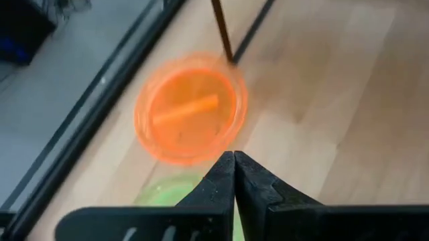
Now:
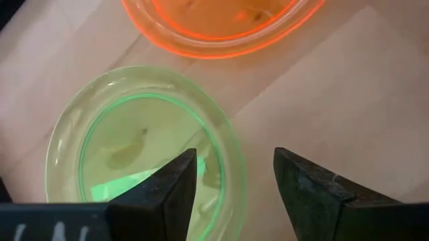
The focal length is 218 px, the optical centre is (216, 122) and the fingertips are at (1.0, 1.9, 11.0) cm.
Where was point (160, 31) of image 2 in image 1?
[169, 154]
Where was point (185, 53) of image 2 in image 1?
[186, 161]
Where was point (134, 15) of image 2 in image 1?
[152, 151]
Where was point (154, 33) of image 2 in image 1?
[166, 156]
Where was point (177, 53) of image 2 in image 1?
[181, 163]
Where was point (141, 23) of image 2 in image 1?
[157, 153]
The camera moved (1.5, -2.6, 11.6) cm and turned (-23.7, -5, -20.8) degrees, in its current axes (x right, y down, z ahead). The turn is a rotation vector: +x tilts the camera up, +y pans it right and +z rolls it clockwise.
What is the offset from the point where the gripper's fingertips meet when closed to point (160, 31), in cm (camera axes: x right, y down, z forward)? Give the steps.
In image 1: (169, 154)
Lens distortion: small
With the camera's turn undone = (169, 154) rotated by (23.7, 5, 20.8) degrees = (195, 48)
Parallax in x = 195 - 160 = 35 px
Pixels from centre = 195 - 216 = -21 px
Depth = (focal length × move right - pixels from centre × move ahead) / parallax = (218 × 1.5 - (-21) × 11.6) / 35 = (327 - (-243.6)) / 35 = 570.6 / 35 = 16.3 cm
Right of the camera = (x - centre x) × depth / focal length = (160 - 216) × 16.3 / 218 = -4.2 cm
Down from the camera = (y - centre y) × depth / focal length = (31 - 122) × 16.3 / 218 = -6.8 cm
From the fingertips = (right, down, depth) - fingertips = (-4.2, -6.8, 16.3) - (1.0, 1.9, 11.0) = (-5.2, -8.7, 5.3) cm
Would the fingertips close on that exact spot? no
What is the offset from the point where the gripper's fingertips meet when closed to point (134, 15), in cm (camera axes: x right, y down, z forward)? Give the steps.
In image 1: (152, 151)
Lens distortion: small
With the camera's turn undone = (152, 151) rotated by (23.7, 5, 20.8) degrees = (180, 39)
Parallax in x = 180 - 134 = 46 px
Pixels from centre = 180 - 216 = -36 px
Depth = (focal length × move right - pixels from centre × move ahead) / parallax = (218 × 1.5 - (-36) × 11.6) / 46 = (327 - (-417.6)) / 46 = 744.6 / 46 = 16.2 cm
Right of the camera = (x - centre x) × depth / focal length = (134 - 216) × 16.2 / 218 = -6.1 cm
Down from the camera = (y - centre y) × depth / focal length = (15 - 122) × 16.2 / 218 = -8.0 cm
From the fingertips = (right, down, depth) - fingertips = (-6.1, -8.0, 16.2) - (1.0, 1.9, 11.0) = (-7.1, -9.9, 5.2) cm
Would the fingertips close on that exact spot? no
